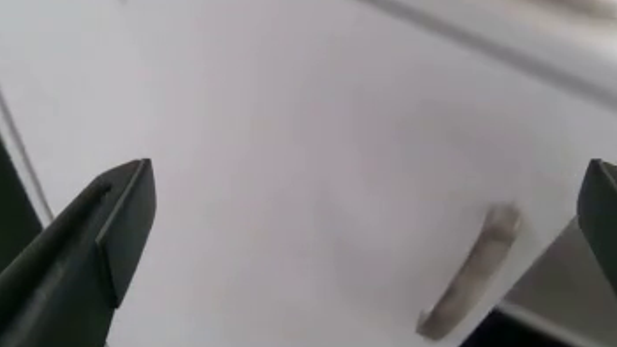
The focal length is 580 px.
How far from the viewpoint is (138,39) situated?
26.2 cm

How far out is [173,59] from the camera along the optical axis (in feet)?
0.854

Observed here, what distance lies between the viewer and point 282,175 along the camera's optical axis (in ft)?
0.925

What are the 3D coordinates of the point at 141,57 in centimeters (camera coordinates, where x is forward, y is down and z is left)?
(26.9, -5.2, 7.5)

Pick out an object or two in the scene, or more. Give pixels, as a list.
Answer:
- door handle [469,268]

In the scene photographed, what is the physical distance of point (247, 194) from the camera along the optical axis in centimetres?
30.5

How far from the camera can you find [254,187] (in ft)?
0.978

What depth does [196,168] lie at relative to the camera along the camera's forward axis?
1.011 feet

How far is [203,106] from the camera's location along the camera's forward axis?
27.2 cm

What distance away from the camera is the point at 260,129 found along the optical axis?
0.265 meters
